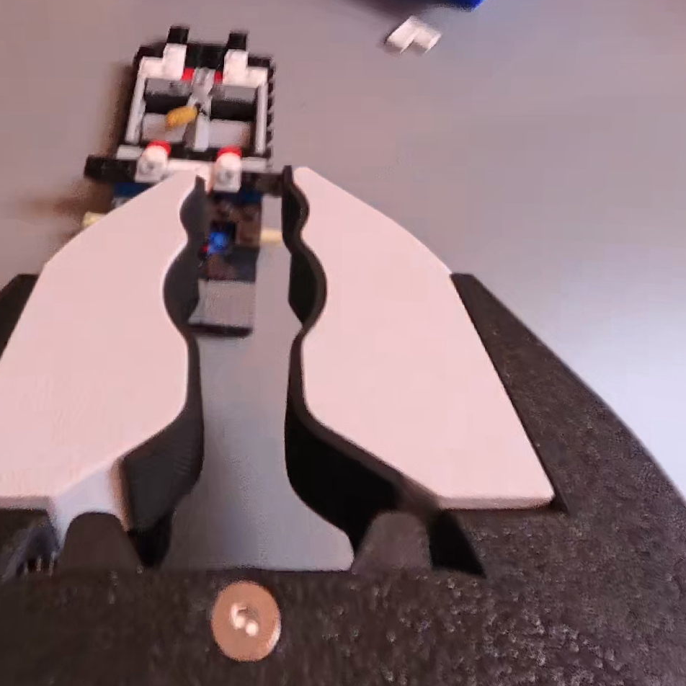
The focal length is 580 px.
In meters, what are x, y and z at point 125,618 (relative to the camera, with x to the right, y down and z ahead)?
(-0.019, 0.023, 0.054)

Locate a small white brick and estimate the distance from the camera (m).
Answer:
[406, 35], 0.236 m

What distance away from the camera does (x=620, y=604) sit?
0.217 ft

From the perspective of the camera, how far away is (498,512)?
7.1 cm

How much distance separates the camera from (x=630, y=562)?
69 millimetres

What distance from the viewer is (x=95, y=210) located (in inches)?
7.18

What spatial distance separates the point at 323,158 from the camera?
211mm

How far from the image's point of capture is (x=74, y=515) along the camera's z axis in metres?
0.065

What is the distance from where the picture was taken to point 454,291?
0.314 ft

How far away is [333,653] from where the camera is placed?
0.055 metres

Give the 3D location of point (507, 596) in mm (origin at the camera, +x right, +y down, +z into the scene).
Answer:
(13, 21, 61)
